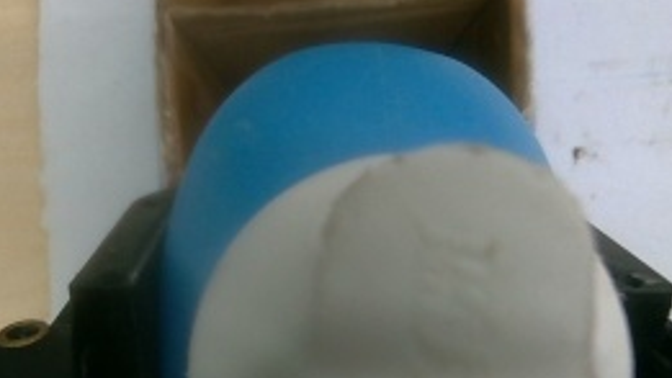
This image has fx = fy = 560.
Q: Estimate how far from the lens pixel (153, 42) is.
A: Pixel (153, 42) sits 32.2 centimeters from the camera.
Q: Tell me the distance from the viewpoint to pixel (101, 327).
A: As far as I can tell, pixel (101, 327) is 7.2 centimeters from the camera.
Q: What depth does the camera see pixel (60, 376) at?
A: From the viewpoint of this photo, pixel (60, 376) is 6.1 centimeters away.
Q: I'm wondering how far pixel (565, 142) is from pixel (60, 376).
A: In the real scene, pixel (60, 376) and pixel (565, 142) are separated by 30.5 centimeters, point to point.
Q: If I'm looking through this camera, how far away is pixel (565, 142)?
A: From the viewpoint of this photo, pixel (565, 142) is 31.8 centimeters away.
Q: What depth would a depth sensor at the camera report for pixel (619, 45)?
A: Pixel (619, 45) sits 32.1 centimeters from the camera.
